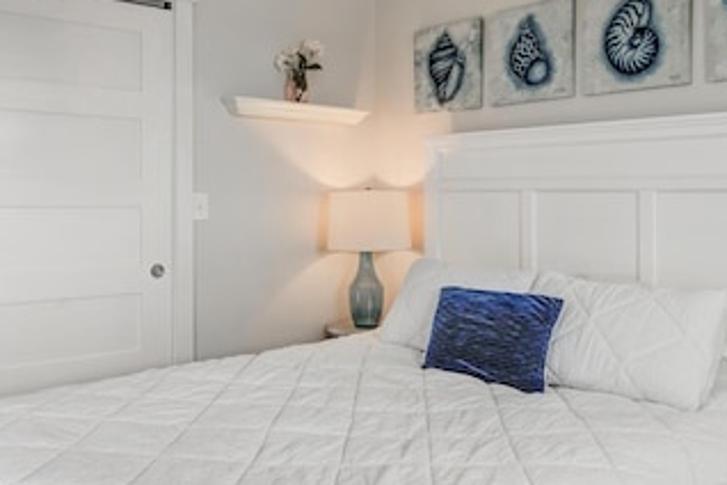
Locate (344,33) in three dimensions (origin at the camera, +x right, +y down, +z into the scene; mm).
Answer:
(-97, -1047, 3736)

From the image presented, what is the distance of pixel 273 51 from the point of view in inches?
136

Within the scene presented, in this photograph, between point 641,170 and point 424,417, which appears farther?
point 641,170

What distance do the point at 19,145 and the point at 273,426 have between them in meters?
1.60

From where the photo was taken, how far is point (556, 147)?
2935 millimetres

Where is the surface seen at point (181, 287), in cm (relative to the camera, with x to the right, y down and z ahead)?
(-77, 19, 318)

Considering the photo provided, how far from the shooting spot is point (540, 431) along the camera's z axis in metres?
1.84

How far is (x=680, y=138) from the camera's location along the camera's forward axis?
2.56 m

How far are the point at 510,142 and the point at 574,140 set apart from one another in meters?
0.31

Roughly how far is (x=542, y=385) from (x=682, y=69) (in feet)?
4.07

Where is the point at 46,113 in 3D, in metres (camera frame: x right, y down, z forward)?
(-1.20, -0.49, 2.82)

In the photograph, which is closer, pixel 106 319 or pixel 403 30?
pixel 106 319

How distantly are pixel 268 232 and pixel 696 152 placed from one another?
1.84 metres

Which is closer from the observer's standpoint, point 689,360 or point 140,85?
point 689,360

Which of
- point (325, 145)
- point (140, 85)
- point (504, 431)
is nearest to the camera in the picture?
point (504, 431)

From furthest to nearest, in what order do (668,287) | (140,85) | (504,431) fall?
(140,85) → (668,287) → (504,431)

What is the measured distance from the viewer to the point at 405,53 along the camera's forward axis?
12.1ft

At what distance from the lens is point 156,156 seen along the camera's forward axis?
3100mm

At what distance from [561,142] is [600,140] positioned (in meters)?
0.17

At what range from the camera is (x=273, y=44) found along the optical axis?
3.46 metres

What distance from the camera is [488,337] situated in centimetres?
238

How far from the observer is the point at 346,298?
12.4 ft

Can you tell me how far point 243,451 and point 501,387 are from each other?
2.90 feet
